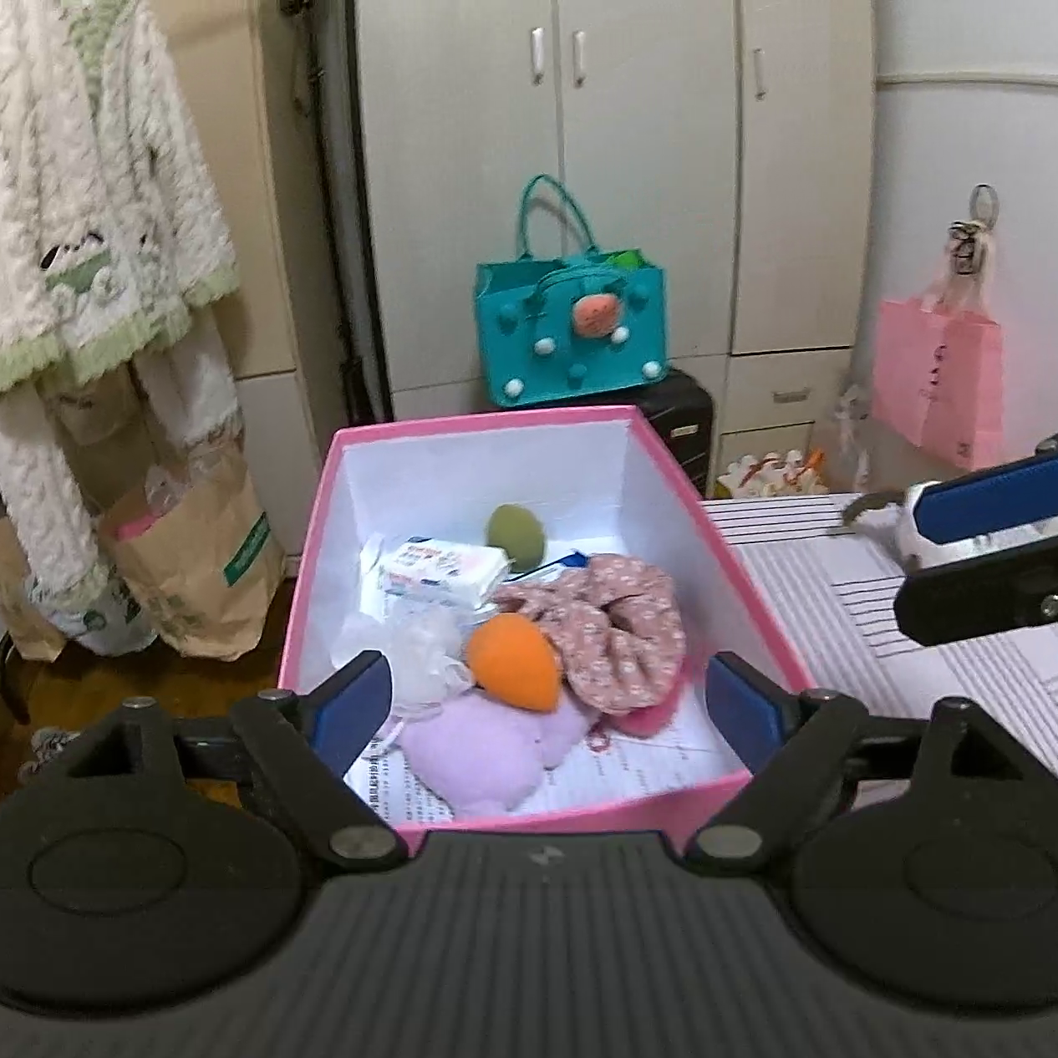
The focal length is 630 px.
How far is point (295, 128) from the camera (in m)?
0.989
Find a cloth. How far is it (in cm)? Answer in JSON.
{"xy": [611, 620], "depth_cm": 32.9}
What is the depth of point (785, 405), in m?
1.338
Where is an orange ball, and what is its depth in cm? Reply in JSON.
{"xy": [509, 658], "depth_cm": 28.7}
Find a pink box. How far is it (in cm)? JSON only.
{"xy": [602, 485], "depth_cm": 44.5}
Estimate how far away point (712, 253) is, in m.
1.098
